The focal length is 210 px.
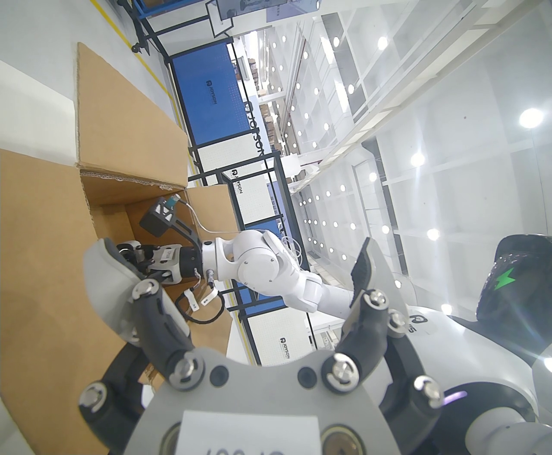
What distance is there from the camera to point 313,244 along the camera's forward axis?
7084 millimetres

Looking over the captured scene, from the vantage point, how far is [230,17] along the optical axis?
210.4 centimetres

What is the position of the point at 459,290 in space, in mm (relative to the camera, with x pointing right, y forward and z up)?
(4073, 4058, -1226)

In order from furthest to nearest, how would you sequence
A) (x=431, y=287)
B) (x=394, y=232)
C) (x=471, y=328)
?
(x=394, y=232) > (x=431, y=287) > (x=471, y=328)

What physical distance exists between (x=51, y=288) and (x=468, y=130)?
5.74 m

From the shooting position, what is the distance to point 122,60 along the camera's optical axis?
71.49 inches

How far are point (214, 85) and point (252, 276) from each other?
3.56m

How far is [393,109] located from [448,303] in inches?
172.15

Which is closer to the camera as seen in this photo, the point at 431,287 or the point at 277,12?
the point at 277,12

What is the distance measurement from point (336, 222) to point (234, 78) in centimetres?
506.4

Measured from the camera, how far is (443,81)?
12.188 feet

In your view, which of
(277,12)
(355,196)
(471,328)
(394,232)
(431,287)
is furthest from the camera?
(355,196)

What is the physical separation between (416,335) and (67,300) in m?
0.51

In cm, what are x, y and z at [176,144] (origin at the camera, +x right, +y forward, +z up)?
(-17.2, 40.3, 17.2)

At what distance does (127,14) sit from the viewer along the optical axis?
81.15 inches

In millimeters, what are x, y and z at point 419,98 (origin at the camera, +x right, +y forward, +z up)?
(3155, 3953, 2702)

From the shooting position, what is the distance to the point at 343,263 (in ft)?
21.91

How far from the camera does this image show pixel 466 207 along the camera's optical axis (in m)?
3.88

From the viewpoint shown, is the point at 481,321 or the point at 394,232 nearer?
the point at 481,321

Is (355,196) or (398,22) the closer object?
(398,22)

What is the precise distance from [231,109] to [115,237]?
3.23 m

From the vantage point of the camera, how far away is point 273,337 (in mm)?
3389

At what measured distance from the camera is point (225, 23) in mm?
2316
